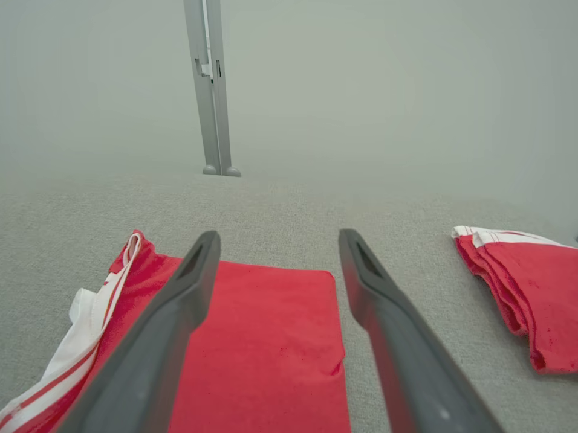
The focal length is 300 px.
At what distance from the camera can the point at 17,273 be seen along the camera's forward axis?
28.9cm

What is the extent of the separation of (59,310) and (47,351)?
0.042 metres

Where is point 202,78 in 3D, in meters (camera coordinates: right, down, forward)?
(-0.204, -0.325, 0.686)

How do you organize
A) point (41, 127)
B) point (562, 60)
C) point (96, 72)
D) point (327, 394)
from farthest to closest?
point (41, 127) → point (96, 72) → point (562, 60) → point (327, 394)

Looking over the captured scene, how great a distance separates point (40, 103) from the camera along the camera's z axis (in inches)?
30.15

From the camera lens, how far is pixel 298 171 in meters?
0.792

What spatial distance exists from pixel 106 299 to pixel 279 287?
0.138 meters

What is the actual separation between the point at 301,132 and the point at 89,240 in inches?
20.94

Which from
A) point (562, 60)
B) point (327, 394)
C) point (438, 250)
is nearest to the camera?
point (327, 394)

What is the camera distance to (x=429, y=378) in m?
0.060

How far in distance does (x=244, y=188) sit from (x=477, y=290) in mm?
318

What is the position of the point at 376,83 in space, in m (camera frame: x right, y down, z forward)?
(0.186, -0.286, 0.654)

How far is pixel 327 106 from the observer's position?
69.2 centimetres

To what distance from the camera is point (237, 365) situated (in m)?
0.204

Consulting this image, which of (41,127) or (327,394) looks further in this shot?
(41,127)

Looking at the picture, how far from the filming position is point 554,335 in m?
0.242

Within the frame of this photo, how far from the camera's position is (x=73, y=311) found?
0.217 m

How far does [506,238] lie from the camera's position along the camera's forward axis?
331 millimetres

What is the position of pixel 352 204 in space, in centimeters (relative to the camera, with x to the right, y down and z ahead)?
(8.8, -1.7, 43.1)

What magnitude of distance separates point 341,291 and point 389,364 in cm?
22.6

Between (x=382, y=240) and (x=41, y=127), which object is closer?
(x=382, y=240)

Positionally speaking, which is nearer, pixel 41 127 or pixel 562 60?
pixel 562 60

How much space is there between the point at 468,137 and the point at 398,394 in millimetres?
772
